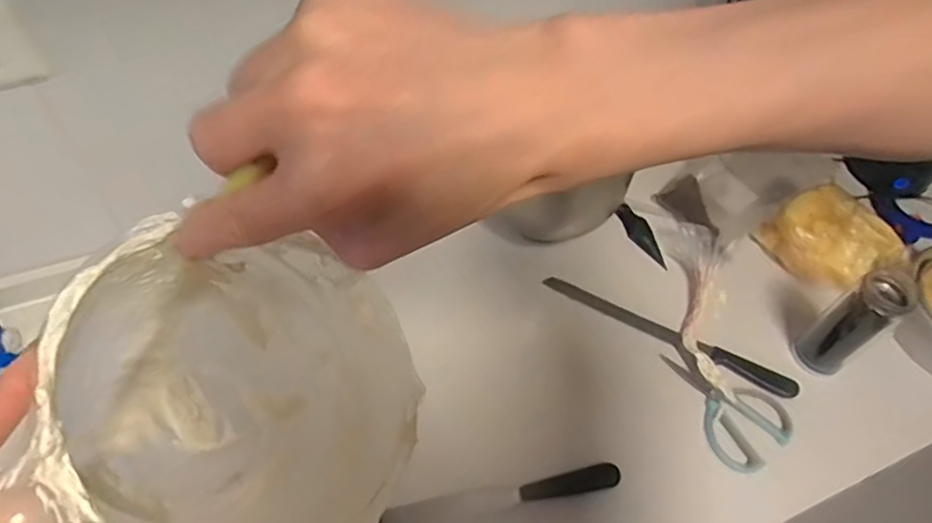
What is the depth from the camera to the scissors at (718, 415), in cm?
84.6
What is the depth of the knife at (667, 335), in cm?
88.7
